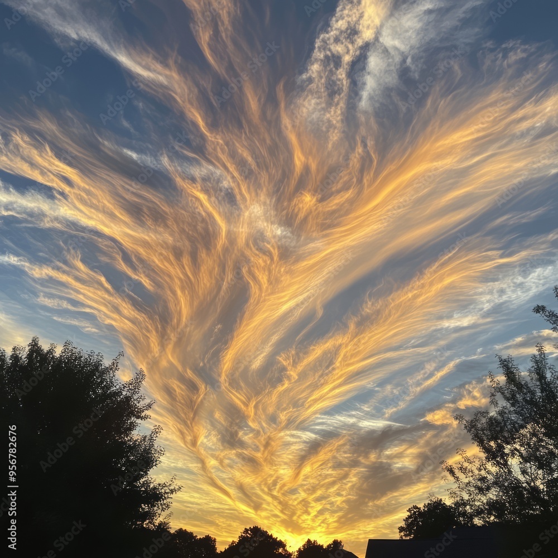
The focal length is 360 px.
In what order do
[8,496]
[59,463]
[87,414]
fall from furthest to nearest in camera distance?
1. [87,414]
2. [59,463]
3. [8,496]

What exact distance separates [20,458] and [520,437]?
3291 centimetres

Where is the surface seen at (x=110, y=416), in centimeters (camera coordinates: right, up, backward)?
(-1605, -1307, -3438)

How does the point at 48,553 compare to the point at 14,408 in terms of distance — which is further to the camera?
the point at 14,408

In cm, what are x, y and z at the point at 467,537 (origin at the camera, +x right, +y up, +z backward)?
(1847, -2531, -3547)

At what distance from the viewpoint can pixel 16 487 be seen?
2083 cm

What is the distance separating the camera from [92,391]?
1316 inches

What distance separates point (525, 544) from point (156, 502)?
2811 cm

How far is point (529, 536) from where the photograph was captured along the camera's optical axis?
20.3 meters

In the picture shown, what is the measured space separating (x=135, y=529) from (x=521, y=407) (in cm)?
3120

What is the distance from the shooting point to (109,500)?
94.6 ft

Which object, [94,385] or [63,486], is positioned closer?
[63,486]

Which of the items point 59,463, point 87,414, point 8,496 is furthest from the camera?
point 87,414

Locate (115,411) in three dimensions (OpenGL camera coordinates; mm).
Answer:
(-15780, -12769, -34844)

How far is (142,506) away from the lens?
3175cm

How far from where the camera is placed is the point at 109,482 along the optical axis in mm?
29578

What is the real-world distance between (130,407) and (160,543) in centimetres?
1209

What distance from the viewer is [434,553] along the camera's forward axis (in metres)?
35.8

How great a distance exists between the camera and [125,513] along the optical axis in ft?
98.0

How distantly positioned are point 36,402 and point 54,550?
40.8ft

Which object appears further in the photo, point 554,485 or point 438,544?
point 438,544

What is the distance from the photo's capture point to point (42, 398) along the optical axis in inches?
1206

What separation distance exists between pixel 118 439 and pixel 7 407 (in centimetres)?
1114
